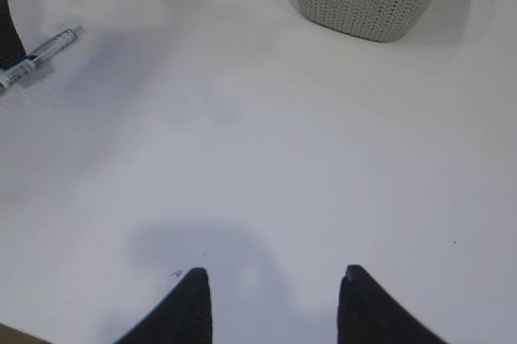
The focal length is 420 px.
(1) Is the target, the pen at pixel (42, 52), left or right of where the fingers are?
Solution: left
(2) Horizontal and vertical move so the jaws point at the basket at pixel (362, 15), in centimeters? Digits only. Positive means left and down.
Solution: [-9.4, -5.6]
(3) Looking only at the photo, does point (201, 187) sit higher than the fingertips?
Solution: yes
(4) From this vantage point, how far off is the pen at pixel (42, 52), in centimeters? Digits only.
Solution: 39.9
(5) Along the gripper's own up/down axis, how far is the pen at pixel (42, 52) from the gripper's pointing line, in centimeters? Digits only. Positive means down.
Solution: -2.6
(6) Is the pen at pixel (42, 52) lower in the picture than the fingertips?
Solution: no
